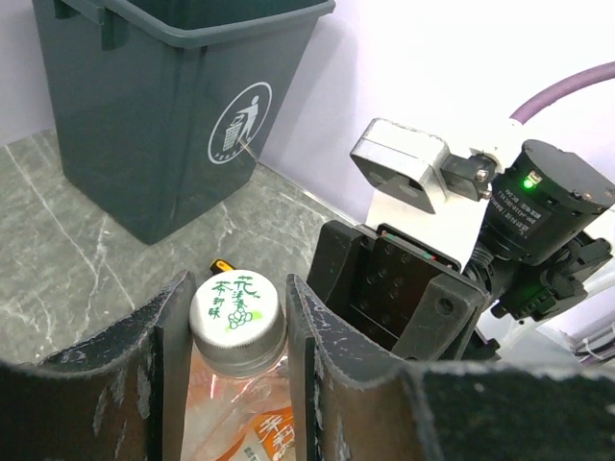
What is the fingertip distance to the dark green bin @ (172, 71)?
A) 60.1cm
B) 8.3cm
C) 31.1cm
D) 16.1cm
C
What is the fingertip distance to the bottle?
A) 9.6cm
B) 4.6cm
A
